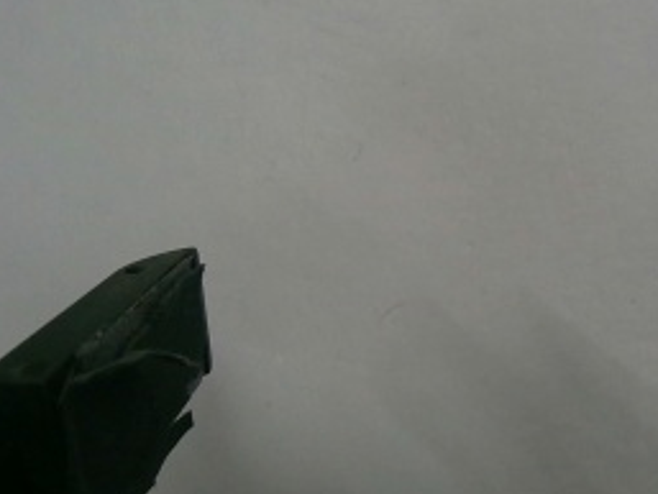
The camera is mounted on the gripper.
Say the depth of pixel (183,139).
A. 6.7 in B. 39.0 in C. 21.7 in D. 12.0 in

A.

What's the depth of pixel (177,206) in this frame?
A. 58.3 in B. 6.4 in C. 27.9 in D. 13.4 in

B.

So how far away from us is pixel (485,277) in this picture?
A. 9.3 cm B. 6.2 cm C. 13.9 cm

C.

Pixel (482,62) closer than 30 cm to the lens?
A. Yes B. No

A.

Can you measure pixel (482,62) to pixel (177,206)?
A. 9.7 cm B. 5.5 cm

A.

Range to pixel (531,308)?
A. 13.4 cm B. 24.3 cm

A.

